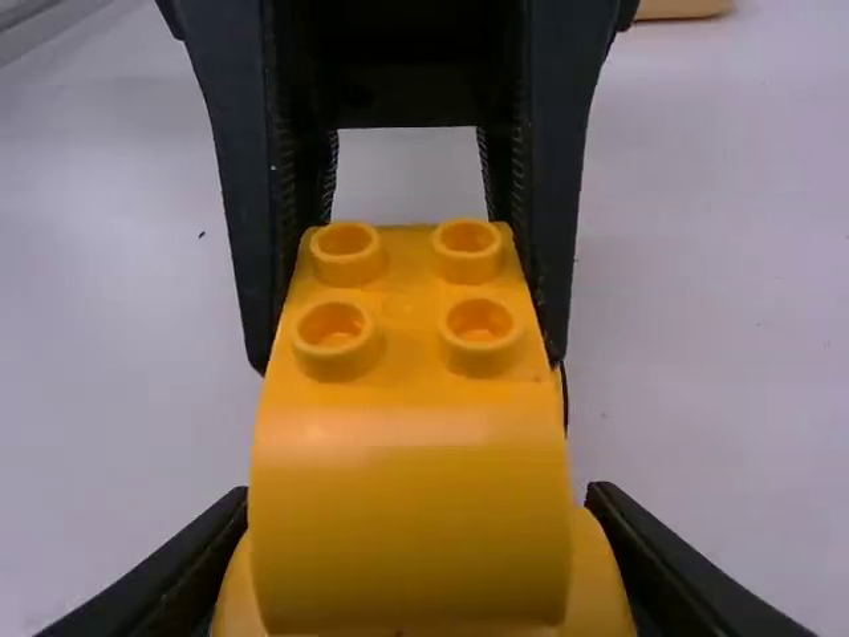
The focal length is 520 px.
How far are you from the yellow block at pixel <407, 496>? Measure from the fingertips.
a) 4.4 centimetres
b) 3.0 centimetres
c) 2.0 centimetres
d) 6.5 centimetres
a
